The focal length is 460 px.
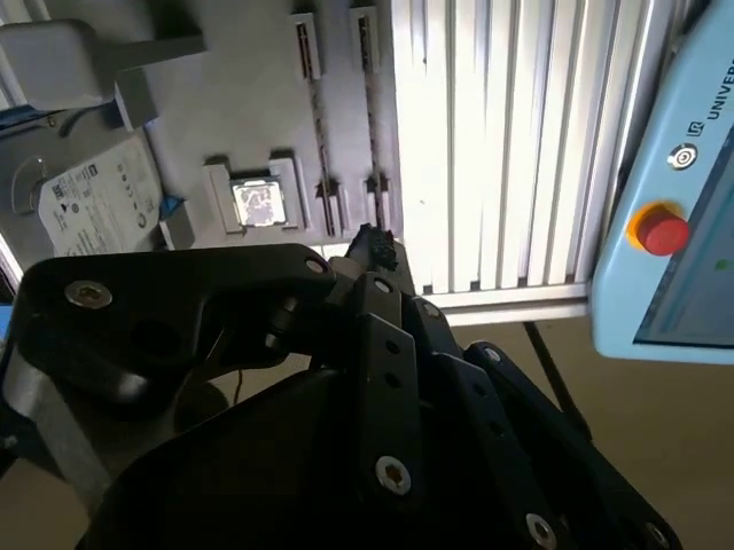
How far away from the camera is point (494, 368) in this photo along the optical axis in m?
0.108

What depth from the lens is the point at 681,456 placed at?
1607 mm

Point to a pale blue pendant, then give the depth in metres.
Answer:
(677, 206), 0.309 metres

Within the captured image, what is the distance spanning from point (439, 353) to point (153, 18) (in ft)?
0.936

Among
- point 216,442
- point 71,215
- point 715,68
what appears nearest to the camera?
point 216,442

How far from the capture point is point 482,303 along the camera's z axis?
1.285 feet

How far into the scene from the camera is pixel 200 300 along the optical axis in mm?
82

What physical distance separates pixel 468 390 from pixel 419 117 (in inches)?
10.21

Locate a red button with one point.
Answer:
(663,229)

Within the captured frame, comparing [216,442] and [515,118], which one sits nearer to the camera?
[216,442]

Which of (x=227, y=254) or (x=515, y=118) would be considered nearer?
(x=227, y=254)

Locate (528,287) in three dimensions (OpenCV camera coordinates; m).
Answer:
(0.138, 0.011, 0.384)

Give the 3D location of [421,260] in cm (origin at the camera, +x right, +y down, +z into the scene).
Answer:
(4.6, -1.1, 37.2)

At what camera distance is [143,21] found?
0.905ft

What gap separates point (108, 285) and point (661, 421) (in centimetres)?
185.2

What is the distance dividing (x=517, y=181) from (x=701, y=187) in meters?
0.119

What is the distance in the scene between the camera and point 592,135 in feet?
1.053

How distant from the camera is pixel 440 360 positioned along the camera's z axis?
9.9 centimetres

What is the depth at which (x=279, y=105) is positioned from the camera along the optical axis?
0.989 ft
